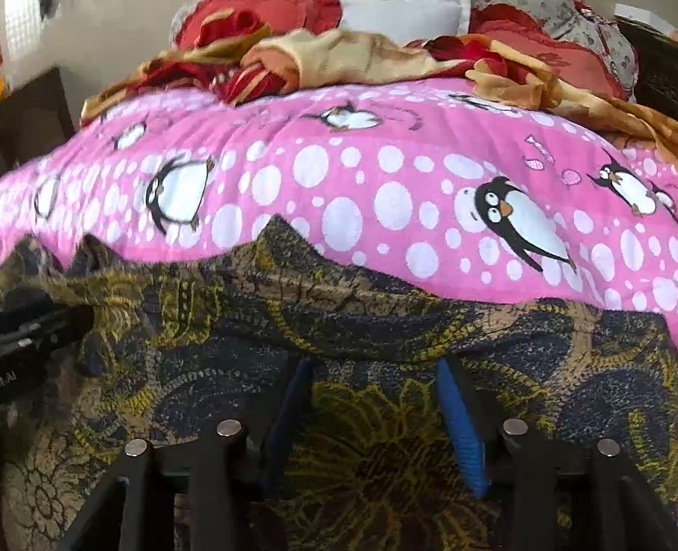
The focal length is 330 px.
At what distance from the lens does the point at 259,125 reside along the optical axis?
18.6cm

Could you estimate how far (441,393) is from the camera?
96 millimetres

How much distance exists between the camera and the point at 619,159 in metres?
0.159

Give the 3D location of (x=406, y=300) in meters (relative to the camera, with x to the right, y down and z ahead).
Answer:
(0.023, 0.009, 0.110)

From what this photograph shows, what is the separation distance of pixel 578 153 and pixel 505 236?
0.120m

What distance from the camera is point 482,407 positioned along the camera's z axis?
0.256ft

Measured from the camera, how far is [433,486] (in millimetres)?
84

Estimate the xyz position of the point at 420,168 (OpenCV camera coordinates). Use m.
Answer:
(0.036, -0.048, 0.140)

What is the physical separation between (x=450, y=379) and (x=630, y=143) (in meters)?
0.414

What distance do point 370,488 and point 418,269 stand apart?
0.082 m

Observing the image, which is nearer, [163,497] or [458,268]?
[163,497]

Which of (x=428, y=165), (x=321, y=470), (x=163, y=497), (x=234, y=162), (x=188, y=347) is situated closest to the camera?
(x=163, y=497)

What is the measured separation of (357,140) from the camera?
15.3 centimetres

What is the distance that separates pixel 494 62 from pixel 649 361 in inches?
12.49

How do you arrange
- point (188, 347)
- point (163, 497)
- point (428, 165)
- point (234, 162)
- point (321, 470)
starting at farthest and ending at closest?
1. point (234, 162)
2. point (428, 165)
3. point (188, 347)
4. point (321, 470)
5. point (163, 497)

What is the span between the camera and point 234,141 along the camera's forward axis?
0.585 feet

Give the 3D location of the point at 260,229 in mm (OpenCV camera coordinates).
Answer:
(-37, -22, 150)

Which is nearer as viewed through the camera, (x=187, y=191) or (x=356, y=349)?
(x=356, y=349)

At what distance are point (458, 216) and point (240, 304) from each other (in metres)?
0.095

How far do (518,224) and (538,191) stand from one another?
5.0 centimetres

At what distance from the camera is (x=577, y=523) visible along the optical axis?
0.139 ft

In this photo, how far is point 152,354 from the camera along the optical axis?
0.389 ft

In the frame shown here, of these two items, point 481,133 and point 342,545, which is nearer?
point 342,545
